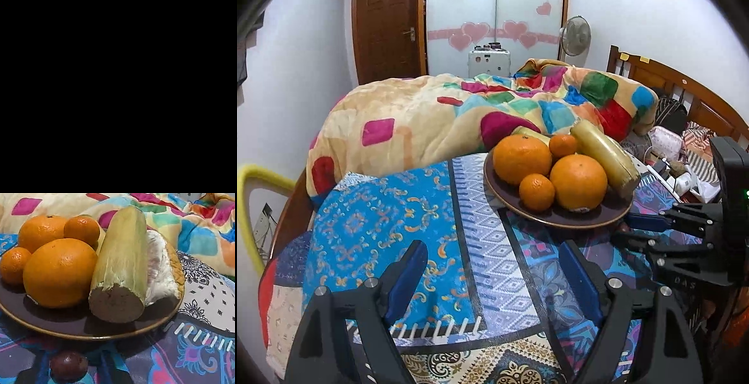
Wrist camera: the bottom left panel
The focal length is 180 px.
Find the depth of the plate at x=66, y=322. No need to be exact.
127 mm
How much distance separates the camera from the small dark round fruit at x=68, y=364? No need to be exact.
104 mm
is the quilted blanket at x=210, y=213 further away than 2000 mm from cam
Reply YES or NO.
NO
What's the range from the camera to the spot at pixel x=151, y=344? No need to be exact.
136 mm
